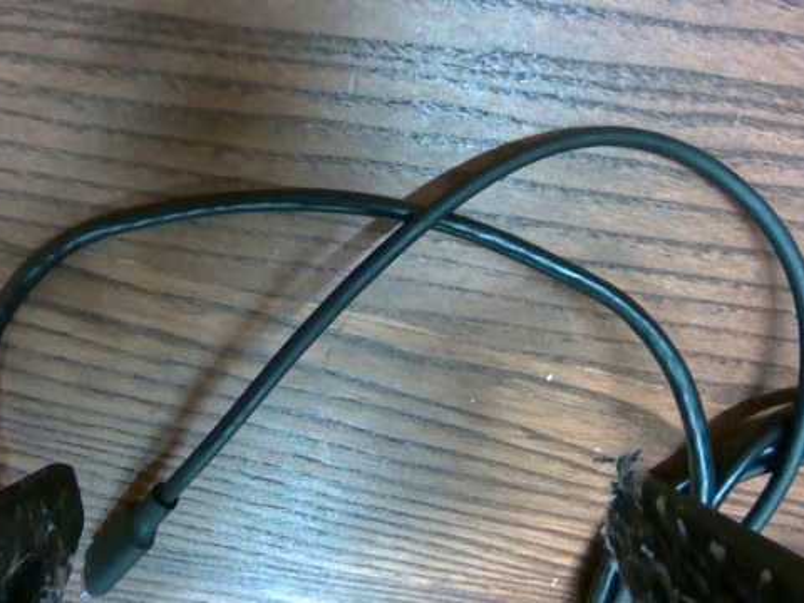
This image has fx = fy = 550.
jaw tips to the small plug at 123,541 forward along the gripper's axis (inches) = 0.6
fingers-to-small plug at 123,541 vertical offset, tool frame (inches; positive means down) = +1.2
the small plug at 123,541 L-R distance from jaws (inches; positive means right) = -2.0
